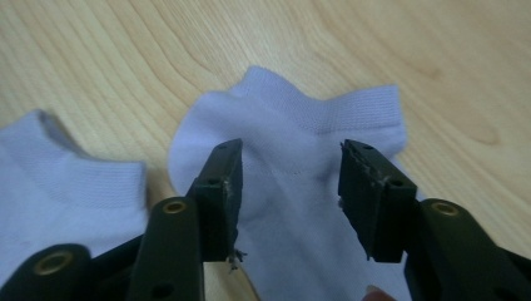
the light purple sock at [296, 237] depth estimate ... 11.3 centimetres.
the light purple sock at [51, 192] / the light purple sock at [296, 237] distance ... 9.7 centimetres.
